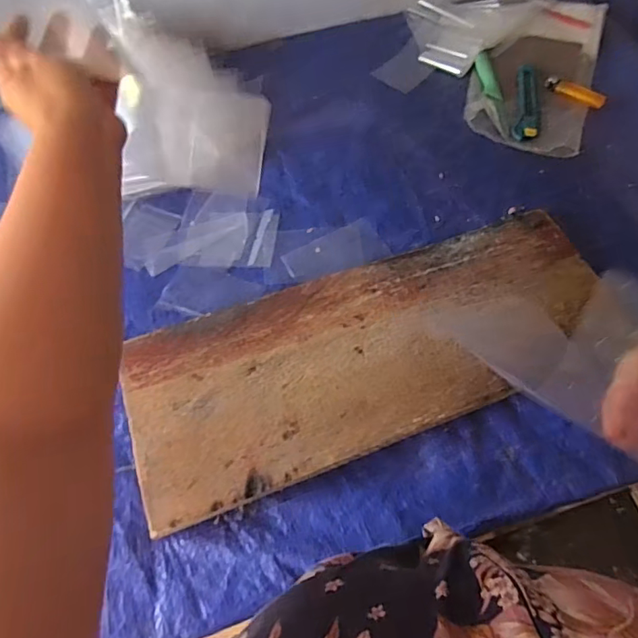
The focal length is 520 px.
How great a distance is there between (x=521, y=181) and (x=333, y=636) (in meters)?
0.541

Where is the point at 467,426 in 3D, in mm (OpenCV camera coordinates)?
(139, 99, 483)

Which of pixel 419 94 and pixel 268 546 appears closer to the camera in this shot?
pixel 268 546

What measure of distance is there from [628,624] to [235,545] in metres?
0.301

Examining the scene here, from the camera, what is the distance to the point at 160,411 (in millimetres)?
487

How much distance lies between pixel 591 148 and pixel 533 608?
55.9 cm

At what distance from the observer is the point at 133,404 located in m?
0.490

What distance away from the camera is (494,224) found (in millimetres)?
595

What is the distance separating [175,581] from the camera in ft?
1.460

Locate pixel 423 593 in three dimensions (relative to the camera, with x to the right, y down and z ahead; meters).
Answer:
(0.056, 0.143, 0.279)

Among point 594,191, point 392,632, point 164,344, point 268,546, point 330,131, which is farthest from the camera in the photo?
point 330,131

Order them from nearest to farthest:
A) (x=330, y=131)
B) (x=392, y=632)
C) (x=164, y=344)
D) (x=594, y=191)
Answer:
(x=392, y=632), (x=164, y=344), (x=594, y=191), (x=330, y=131)

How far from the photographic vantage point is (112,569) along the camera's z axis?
17.78 inches

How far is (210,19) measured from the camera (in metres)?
0.701

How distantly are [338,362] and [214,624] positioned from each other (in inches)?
9.09

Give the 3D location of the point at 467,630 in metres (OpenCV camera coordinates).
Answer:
(0.074, 0.152, 0.261)

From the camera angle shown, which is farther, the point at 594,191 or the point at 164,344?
the point at 594,191

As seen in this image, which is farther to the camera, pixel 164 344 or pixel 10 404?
pixel 164 344

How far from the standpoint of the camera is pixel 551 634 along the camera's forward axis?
0.237m

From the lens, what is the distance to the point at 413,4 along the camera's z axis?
749 mm

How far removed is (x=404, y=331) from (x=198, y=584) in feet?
0.913

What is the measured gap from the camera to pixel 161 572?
45.0cm

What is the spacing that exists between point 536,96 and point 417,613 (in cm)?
65.1
